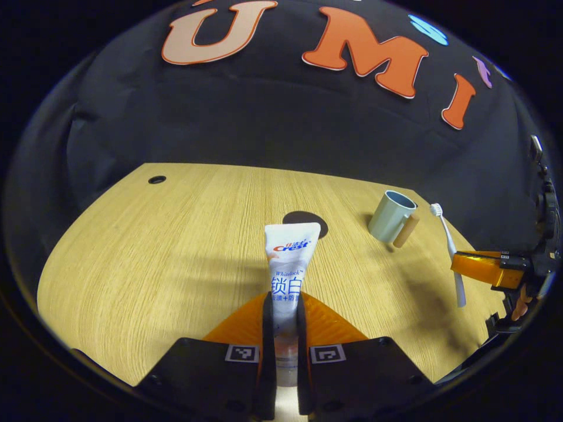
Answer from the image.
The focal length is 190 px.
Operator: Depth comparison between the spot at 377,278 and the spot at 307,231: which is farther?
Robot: the spot at 377,278
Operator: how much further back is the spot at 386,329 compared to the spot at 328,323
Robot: 92 millimeters
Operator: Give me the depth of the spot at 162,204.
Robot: 312 millimeters
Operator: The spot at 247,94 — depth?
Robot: 338 millimeters
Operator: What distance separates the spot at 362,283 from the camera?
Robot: 248 millimeters
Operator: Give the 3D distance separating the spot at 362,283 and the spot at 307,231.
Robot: 192 millimeters
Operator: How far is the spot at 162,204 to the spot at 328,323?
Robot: 354 millimeters
